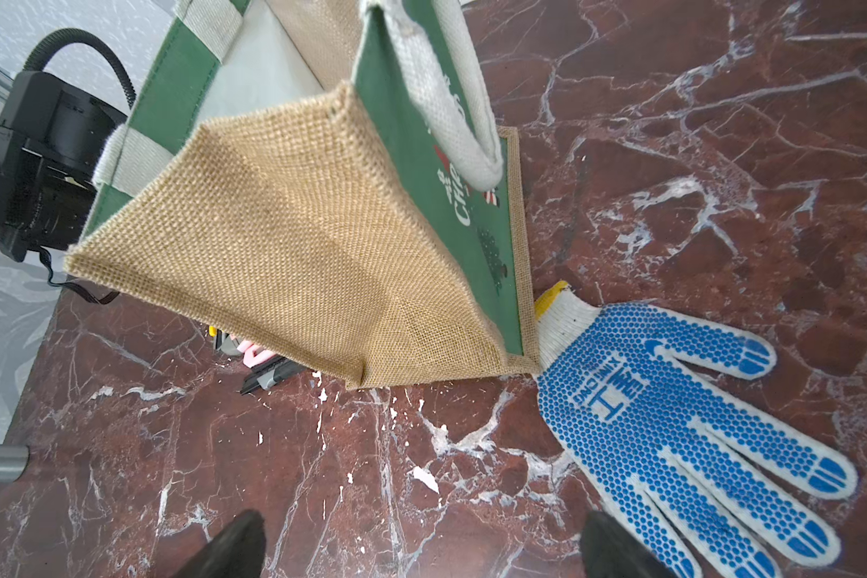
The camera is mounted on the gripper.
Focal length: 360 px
The left/right gap between the gripper fingers and the blue-dotted white glove at pixel x=666, y=431 measures 17 cm to the right.
The approach depth from the fingertips to the blue-dotted white glove at pixel x=666, y=431 is about 13 cm.
